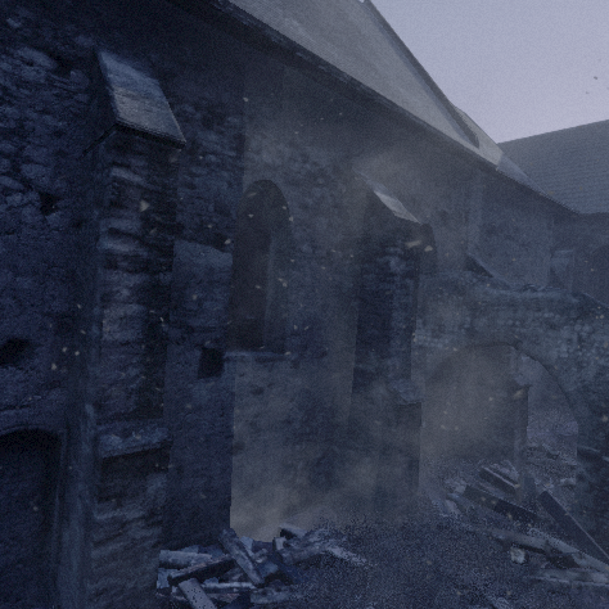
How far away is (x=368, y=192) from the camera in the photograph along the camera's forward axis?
6878 millimetres

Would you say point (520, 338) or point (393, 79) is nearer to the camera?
point (520, 338)

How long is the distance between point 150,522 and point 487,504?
6012 millimetres

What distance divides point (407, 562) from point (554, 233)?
15.7m

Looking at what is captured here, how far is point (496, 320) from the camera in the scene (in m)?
8.13

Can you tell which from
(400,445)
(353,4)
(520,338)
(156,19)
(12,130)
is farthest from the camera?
(353,4)

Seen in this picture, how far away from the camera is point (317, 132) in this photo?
22.2 ft

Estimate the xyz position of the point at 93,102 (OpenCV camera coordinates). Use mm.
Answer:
(-2267, -2173, 4168)

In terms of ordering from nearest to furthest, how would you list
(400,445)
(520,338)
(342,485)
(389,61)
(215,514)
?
1. (215,514)
2. (400,445)
3. (342,485)
4. (520,338)
5. (389,61)

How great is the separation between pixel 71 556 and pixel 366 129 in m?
7.51

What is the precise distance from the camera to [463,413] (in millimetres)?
10134

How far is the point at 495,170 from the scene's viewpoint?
33.4 ft

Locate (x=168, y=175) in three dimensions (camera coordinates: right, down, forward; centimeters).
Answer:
(-135, -129, 393)

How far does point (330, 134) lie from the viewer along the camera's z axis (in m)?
6.95

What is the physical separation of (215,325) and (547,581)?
5.34 metres

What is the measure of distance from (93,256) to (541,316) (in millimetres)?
7211

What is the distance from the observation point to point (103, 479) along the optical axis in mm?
3436

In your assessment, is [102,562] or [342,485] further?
[342,485]

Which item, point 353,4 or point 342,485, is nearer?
point 342,485

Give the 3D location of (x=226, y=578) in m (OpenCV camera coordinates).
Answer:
(-0.95, 3.27, 5.09)

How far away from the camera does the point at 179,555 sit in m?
5.37

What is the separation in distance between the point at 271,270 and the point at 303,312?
0.88 m

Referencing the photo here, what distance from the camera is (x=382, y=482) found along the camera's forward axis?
656cm
